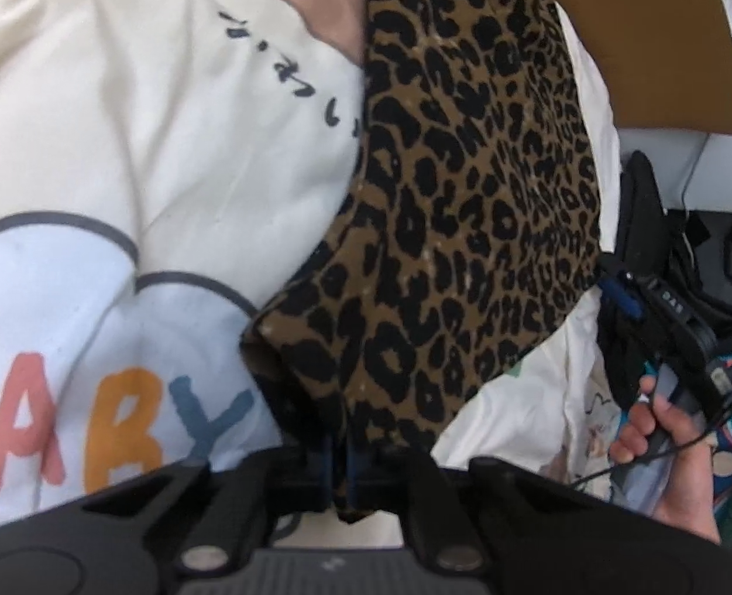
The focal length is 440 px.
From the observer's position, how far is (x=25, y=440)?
3.79 inches

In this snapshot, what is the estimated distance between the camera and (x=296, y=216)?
160 millimetres

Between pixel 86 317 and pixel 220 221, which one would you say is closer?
pixel 86 317

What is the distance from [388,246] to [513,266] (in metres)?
0.112

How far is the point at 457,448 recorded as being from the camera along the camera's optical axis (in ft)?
0.803

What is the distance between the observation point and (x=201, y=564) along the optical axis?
0.174 ft

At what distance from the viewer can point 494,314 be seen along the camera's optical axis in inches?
9.85

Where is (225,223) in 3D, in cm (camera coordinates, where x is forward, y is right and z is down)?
(14.3, -4.9, -2.6)

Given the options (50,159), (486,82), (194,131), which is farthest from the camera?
(486,82)

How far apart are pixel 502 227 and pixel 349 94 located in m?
0.123

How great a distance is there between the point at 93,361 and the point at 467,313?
0.598ft

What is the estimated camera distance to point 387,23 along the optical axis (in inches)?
7.09

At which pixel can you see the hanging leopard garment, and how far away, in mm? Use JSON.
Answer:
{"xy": [454, 178], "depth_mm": 213}

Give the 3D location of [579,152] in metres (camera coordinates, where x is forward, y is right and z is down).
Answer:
(0.335, 0.192, -0.130)

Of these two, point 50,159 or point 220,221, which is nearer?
point 50,159

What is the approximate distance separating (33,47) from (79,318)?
3.83 inches

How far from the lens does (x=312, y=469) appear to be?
0.102 m

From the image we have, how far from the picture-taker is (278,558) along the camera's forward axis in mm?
56
